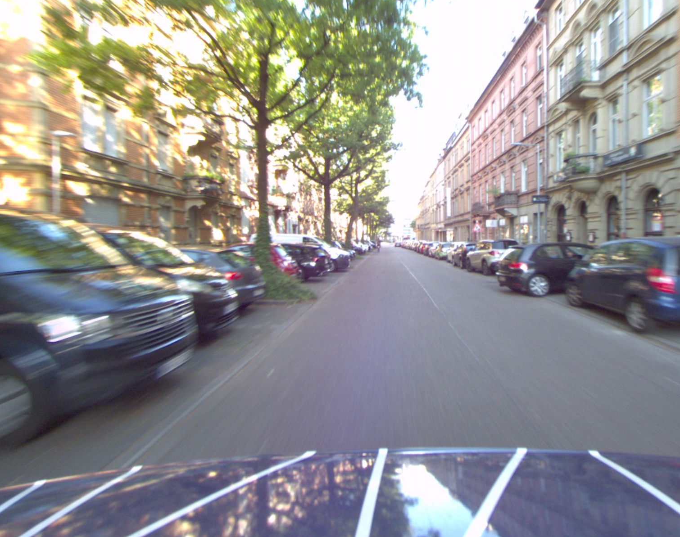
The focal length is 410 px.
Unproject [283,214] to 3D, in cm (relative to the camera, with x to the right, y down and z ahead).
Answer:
(-526, -546, 4144)

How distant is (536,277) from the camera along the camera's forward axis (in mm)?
10431

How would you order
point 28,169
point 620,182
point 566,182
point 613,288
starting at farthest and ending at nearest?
point 566,182 → point 620,182 → point 28,169 → point 613,288

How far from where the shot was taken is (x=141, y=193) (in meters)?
18.0

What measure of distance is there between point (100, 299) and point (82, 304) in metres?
0.27

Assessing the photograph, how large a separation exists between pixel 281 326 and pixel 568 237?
58.7 ft

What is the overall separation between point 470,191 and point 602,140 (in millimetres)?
29442

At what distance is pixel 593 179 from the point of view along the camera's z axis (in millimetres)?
16745

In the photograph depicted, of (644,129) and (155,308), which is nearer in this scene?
(155,308)

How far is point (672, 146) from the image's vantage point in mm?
12330

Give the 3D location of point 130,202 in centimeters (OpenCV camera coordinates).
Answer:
(-824, -272, 1739)

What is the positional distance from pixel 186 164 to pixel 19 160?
9.43m

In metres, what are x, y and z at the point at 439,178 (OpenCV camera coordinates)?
(18.35, -16.16, 71.23)

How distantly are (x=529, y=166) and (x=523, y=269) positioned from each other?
732 inches

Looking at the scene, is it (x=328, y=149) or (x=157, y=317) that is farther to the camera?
(x=328, y=149)

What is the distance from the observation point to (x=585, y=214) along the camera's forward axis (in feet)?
63.3

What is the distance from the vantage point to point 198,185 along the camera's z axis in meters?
23.4

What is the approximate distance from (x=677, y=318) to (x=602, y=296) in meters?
1.75

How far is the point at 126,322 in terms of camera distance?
3.81 metres

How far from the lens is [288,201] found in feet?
127

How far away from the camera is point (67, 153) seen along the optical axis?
14.1 meters

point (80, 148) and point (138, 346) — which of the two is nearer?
point (138, 346)

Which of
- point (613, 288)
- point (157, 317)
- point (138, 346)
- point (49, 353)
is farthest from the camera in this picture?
point (613, 288)
